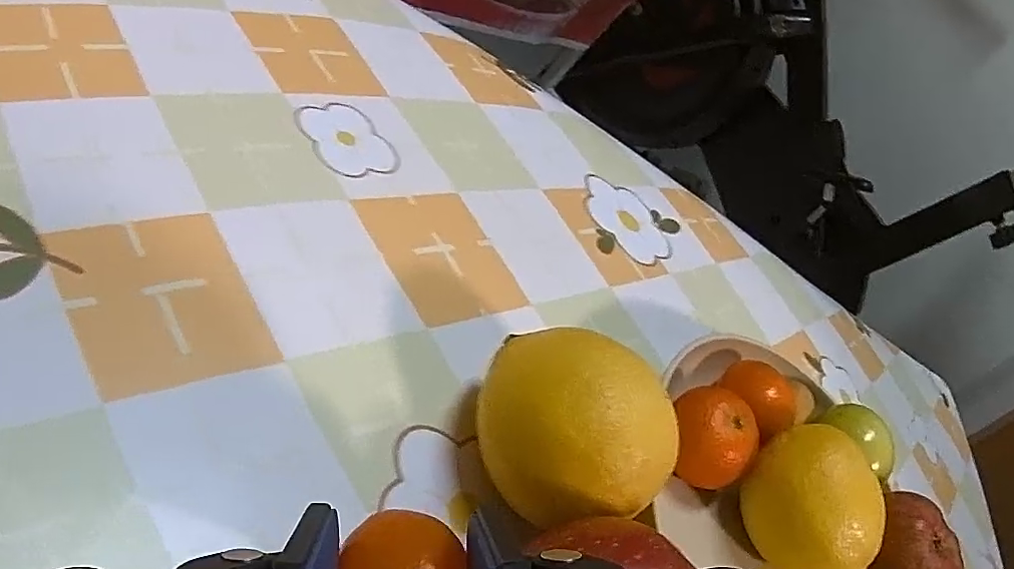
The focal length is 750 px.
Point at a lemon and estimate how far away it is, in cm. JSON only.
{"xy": [572, 413], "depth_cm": 19.1}
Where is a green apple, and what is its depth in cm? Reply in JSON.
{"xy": [873, 427], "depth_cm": 27.9}
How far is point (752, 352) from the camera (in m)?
0.300
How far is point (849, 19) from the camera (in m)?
1.178
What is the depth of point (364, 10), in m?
0.346
